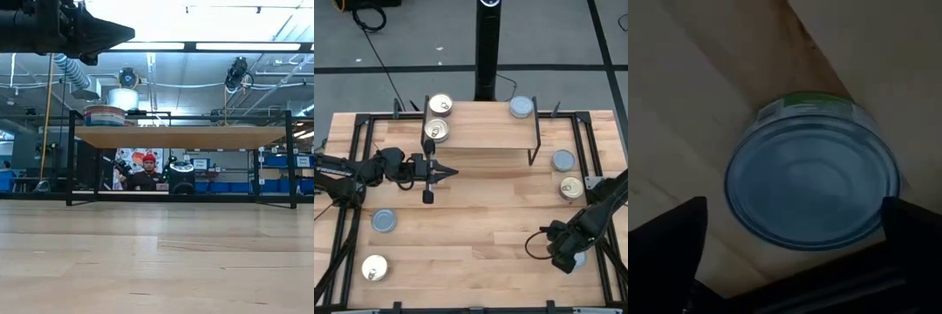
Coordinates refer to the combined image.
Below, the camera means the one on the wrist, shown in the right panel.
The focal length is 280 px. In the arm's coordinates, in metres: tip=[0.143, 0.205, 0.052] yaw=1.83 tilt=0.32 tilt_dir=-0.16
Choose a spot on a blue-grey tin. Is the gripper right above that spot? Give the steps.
Blue-grey tin: pixel (813, 181)
Spot straight below the gripper: (797, 172)
Offset right in the picture ≈ 0.007 m
Offset up in the picture ≈ -0.005 m
Picture right, in the arm's axes = (cos(yaw), sin(yaw)) = (cos(1.83), sin(1.83)) = (-0.256, 0.967)
Picture up, in the arm's axes = (-sin(yaw), cos(yaw)) = (-0.967, -0.256)
Move = offset right · picture right + offset up · picture up = 0.007 · (-0.256, 0.967) + (-0.005) · (-0.967, -0.256) = (0.003, 0.008) m
Target = tip + move = (0.143, 0.205) + (0.003, 0.008) = (0.146, 0.213) m
Distance to move = √(0.003² + 0.008²) = 0.009 m
Lined up (within 0.02 m)? 0.009 < 0.02, so yes
